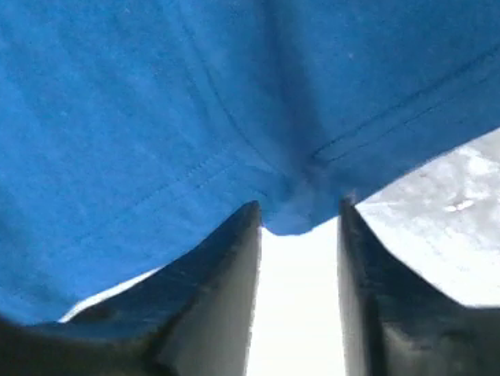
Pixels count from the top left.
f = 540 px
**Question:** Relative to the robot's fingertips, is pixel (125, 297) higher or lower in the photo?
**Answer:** Lower.

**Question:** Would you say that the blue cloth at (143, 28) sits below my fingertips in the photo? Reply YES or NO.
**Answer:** NO.

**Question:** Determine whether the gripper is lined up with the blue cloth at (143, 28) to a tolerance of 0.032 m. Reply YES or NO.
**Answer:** NO

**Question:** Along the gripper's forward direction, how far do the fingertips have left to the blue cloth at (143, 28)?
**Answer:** 4.3 cm forward.

